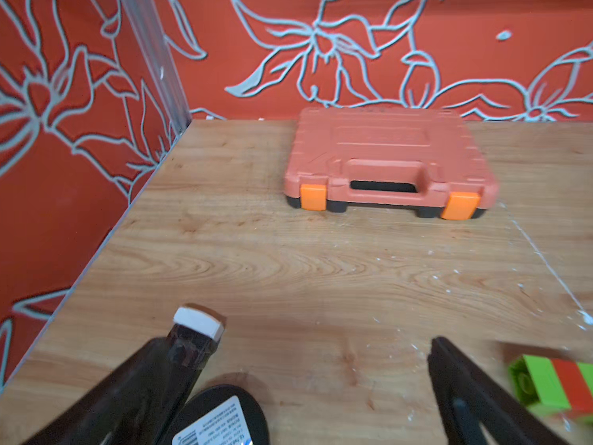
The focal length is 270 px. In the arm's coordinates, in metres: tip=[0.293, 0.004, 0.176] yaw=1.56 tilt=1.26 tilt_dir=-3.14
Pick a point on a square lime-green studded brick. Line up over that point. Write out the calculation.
Square lime-green studded brick: at (539, 389)
Spot straight below the gripper: (306, 425)
Offset right in the picture ≈ 0.178 m
Offset up in the picture ≈ 0.015 m
Picture right, in the arm's axes = (cos(yaw), sin(yaw)) = (cos(1.56), sin(1.56)) = (0.011, 1.000)
Picture up, in the arm's axes = (-sin(yaw), cos(yaw)) = (-1.000, 0.011)
Move = offset right × picture right + offset up × picture up = 0.178 × (0.011, 1.000) + 0.015 × (-1.000, 0.011) = (-0.013, 0.178) m
New position = tip + move = (0.293, 0.004) + (-0.013, 0.178) = (0.280, 0.182) m
Length of the move = √((-0.013)² + 0.178²) = 0.178 m
Lined up before the move (within 0.02 m)? 0.178 ≥ 0.02, so no
